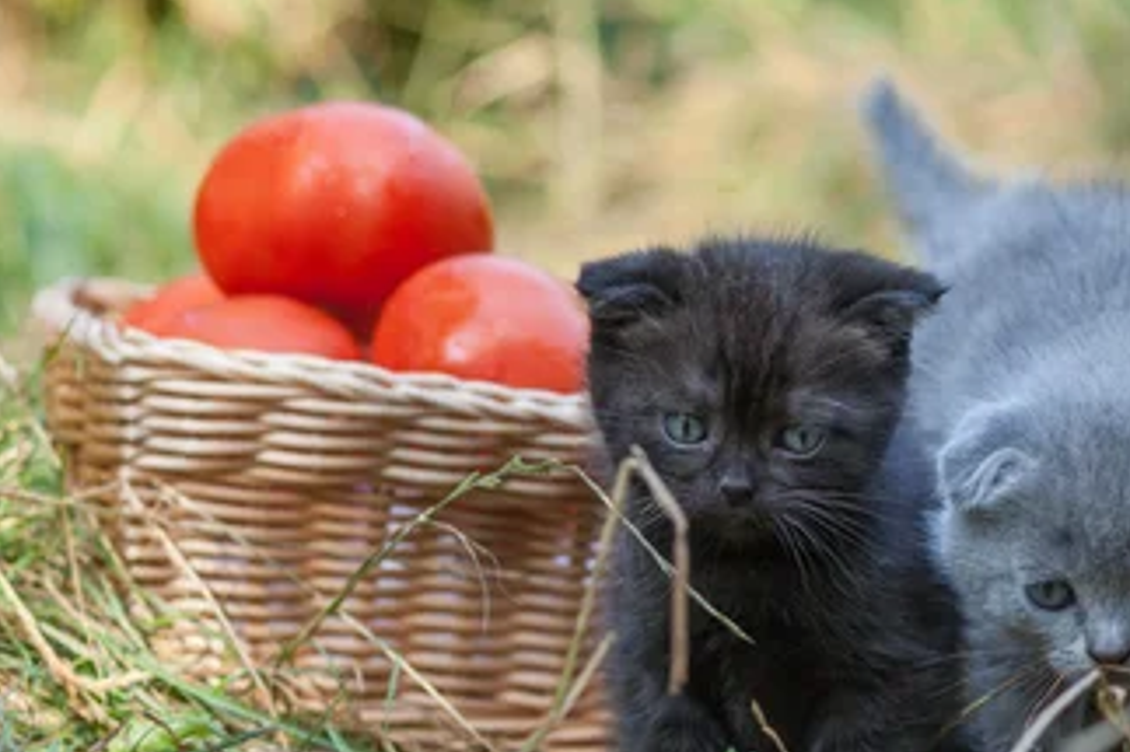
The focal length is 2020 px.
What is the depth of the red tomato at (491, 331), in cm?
316.6
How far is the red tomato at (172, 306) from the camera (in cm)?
335.2
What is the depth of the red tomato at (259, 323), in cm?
315.6
